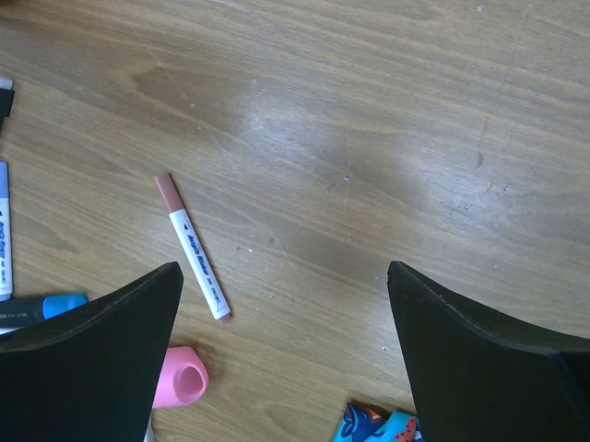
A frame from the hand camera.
Give me the depth of the point at (328, 262). Answer: 0.260 meters
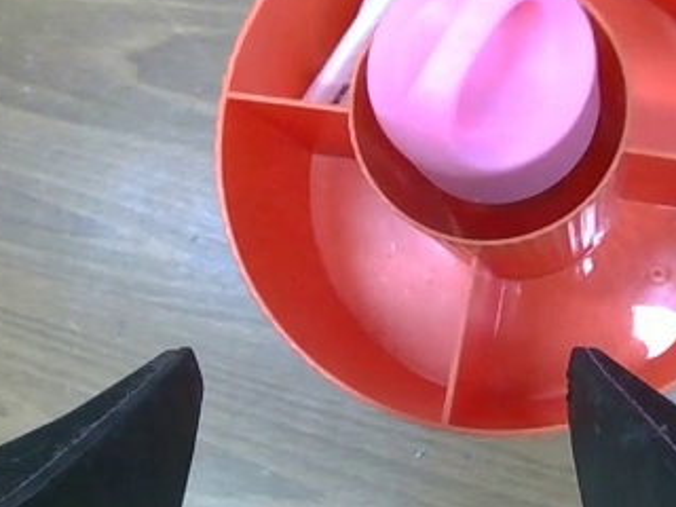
Give me the depth of the point at (237, 201). Answer: 0.226 meters
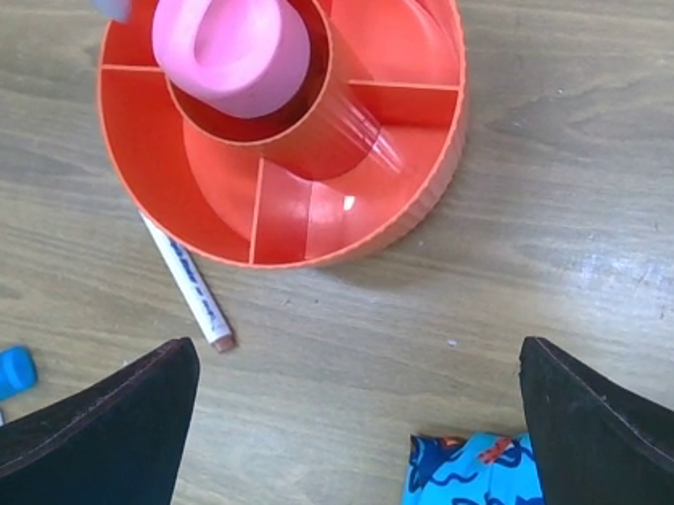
Give me the depth of the point at (549, 42). Answer: 0.309 meters
